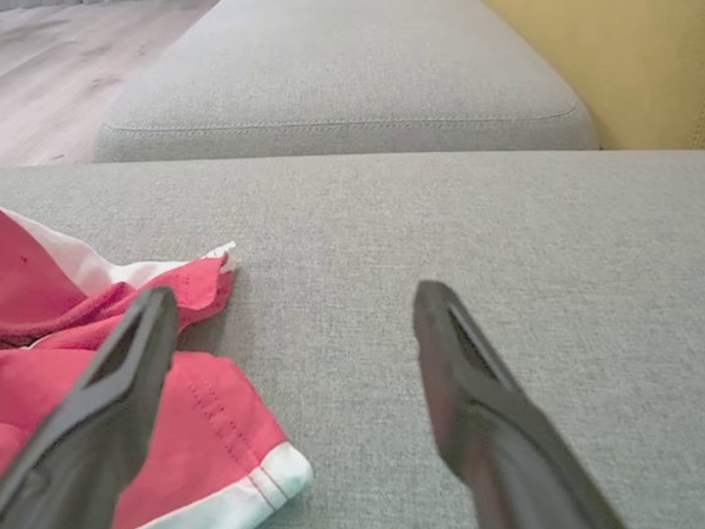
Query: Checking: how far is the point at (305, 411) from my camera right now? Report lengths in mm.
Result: 219 millimeters.
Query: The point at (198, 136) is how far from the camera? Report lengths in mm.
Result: 621 millimeters.
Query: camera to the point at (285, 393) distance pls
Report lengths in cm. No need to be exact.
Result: 23 centimeters.
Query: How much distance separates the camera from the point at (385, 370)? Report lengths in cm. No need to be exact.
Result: 24 centimeters.
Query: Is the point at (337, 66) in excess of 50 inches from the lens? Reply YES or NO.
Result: NO.
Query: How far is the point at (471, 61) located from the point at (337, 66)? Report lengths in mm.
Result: 161 millimeters.
